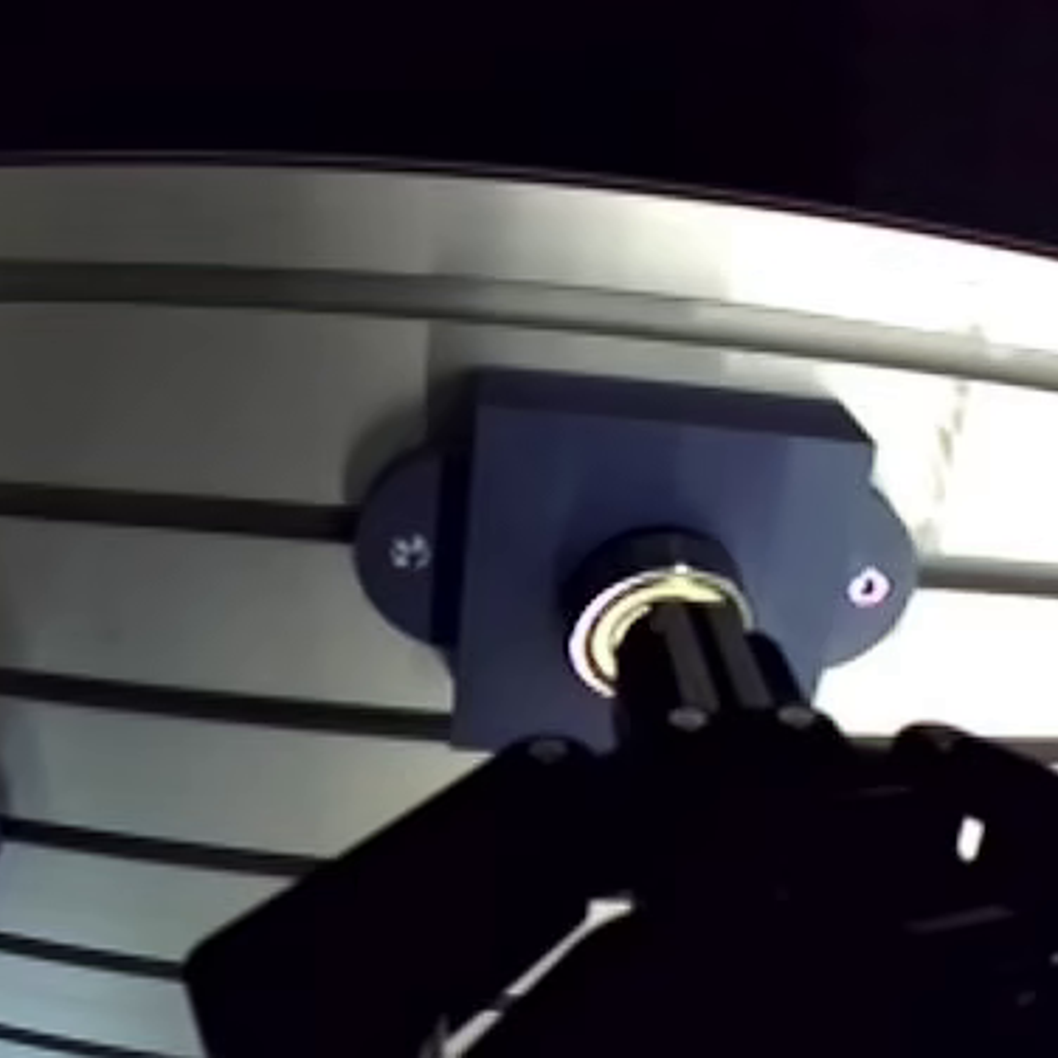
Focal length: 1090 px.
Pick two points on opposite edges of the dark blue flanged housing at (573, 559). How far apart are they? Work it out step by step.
Actual span: about 11.8 cm
Edges: (355, 559), (915, 559)
Span in the image = 915 - 355 = 560 px
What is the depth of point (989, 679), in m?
0.244
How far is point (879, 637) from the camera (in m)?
0.226
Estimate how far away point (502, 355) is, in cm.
21.1
